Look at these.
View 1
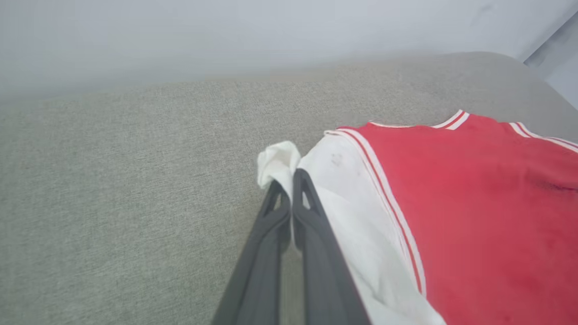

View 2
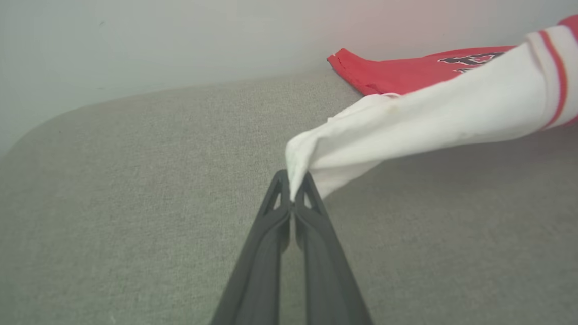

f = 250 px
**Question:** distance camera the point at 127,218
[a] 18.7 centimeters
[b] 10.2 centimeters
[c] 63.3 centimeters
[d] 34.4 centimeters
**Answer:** [a] 18.7 centimeters

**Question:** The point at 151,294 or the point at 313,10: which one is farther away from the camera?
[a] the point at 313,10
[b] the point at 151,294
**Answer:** [a] the point at 313,10

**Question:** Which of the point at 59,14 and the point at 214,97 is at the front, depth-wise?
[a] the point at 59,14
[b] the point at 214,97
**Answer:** [b] the point at 214,97

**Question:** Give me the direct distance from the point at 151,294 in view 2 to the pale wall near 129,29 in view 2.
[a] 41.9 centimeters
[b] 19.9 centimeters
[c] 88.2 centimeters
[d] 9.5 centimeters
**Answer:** [a] 41.9 centimeters

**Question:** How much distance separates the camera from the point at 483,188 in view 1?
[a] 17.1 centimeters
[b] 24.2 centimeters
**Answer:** [b] 24.2 centimeters

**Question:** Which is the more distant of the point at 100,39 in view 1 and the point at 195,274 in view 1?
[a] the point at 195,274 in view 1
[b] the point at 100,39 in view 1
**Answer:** [b] the point at 100,39 in view 1

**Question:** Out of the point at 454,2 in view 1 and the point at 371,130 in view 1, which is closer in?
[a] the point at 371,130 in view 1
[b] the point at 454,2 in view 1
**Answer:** [a] the point at 371,130 in view 1

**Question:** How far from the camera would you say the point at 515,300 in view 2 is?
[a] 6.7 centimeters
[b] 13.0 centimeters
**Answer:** [b] 13.0 centimeters

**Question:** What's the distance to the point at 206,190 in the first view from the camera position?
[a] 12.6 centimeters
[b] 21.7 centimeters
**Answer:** [b] 21.7 centimeters

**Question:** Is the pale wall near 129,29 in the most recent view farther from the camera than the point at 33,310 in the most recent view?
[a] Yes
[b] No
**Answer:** [a] Yes

